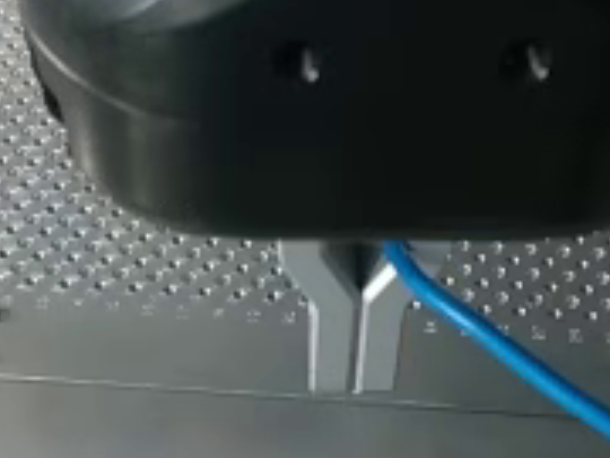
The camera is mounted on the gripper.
[request] Estimate the distance from the camera to the surface at x=1, y=93. Use inches.
[reply] 27.8 inches
[request] How far does the surface at x=452, y=378 lie from the point of view of this shot? Use inches.
[reply] 21.7 inches
[request] How much distance lies between the surface at x=452, y=378 and the surface at x=564, y=327, point to point? Use inches.
[reply] 3.0 inches
